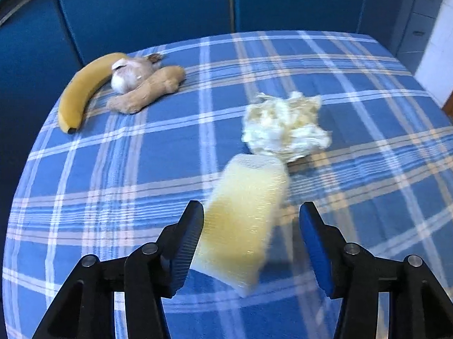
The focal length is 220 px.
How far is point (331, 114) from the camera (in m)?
0.20
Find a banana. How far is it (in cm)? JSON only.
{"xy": [94, 75], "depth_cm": 22.2}
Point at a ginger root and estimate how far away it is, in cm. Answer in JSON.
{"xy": [166, 79], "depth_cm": 20.9}
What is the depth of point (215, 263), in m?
0.11
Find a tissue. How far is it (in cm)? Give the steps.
Position in the image: (279, 128)
Endpoints: (243, 130), (318, 125)
Size in the image = sqrt((318 - 243)**2 + (130 - 125)**2) = 75 px
Real size ~ 4.9 cm
Depth = focal length * real size / size in the image = 220 * 4.9 / 75 = 14.4 cm
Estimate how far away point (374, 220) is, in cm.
13.7
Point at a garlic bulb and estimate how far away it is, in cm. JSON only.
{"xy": [128, 73], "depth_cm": 20.6}
